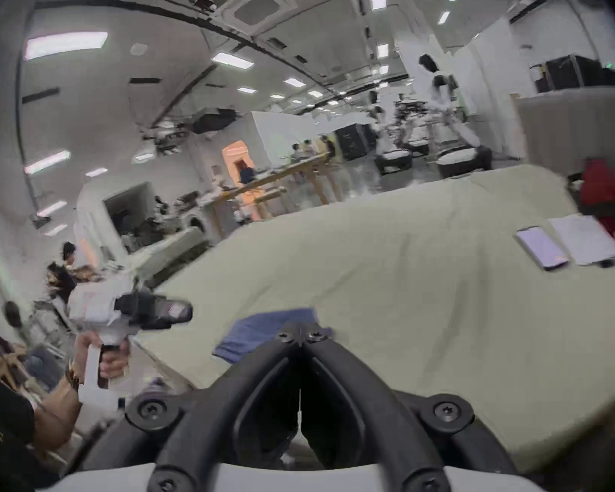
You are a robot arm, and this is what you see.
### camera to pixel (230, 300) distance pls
Approximately 65.3cm

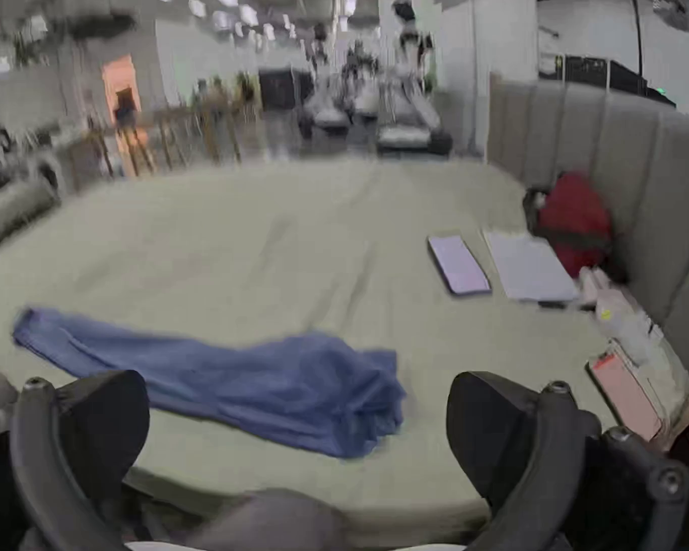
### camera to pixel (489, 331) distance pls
Approximately 39.4cm

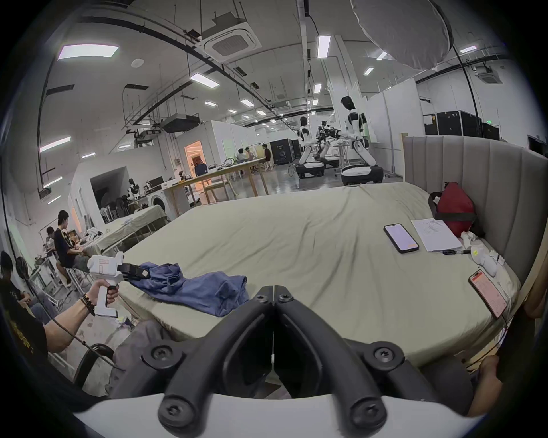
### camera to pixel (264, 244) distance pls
Approximately 62.7cm

